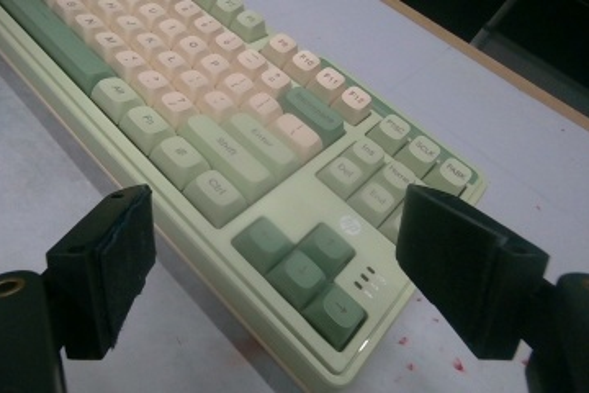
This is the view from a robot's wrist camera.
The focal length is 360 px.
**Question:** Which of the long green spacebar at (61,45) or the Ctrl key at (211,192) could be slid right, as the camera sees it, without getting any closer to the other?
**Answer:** the Ctrl key

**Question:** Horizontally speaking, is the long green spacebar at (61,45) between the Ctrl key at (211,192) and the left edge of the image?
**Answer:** yes

